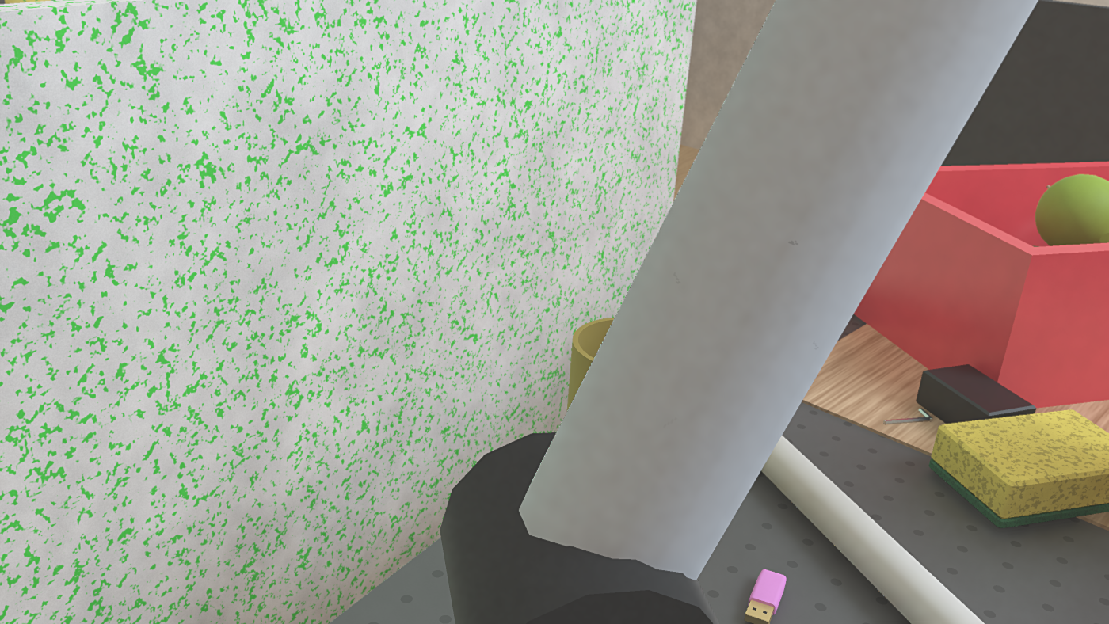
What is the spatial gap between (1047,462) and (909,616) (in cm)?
16.3

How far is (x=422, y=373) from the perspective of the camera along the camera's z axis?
2.704 feet

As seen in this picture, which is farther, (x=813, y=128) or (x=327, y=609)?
(x=327, y=609)

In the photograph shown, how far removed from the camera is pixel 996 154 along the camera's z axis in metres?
1.16

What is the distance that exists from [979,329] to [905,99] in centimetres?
55.8

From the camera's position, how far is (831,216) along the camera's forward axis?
221 mm

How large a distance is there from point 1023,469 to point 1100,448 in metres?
0.07

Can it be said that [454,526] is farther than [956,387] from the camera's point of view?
No

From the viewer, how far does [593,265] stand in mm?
1029

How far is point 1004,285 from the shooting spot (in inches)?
27.25

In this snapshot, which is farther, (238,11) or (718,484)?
(238,11)

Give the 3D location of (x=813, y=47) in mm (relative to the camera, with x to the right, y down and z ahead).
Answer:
(55, -57, 216)

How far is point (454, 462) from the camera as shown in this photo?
904 millimetres

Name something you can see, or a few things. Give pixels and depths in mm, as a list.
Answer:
- block (967,396): 679 mm
- sponge (1027,466): 592 mm

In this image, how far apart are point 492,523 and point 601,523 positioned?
0.126 ft

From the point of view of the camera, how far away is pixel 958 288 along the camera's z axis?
73.6cm

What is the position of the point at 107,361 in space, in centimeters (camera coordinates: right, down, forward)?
(-24.8, 2.7, 56.2)

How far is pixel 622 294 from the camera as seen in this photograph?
110.6 cm
